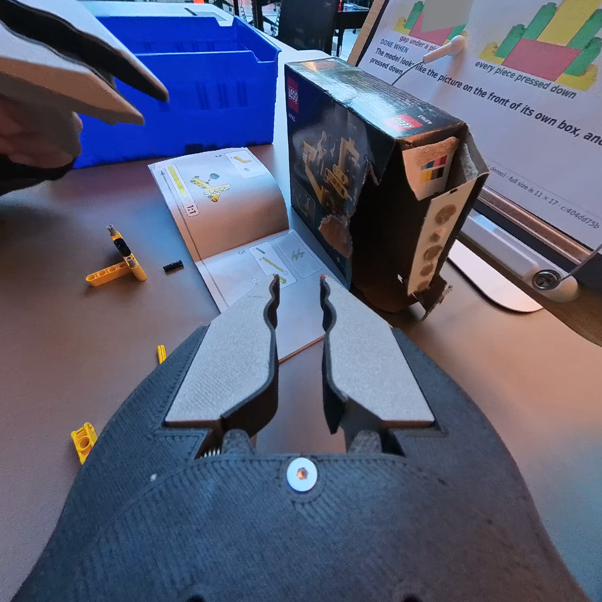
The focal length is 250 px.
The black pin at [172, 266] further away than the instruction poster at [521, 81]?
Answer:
Yep.
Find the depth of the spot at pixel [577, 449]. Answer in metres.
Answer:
0.157 metres.
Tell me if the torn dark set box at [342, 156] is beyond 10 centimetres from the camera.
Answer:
Yep.
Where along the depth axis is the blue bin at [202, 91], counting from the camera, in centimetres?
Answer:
29.4 centimetres.
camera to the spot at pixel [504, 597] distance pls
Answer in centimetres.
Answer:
3.7 centimetres.
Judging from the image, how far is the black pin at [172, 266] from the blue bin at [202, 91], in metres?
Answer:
0.224 metres.
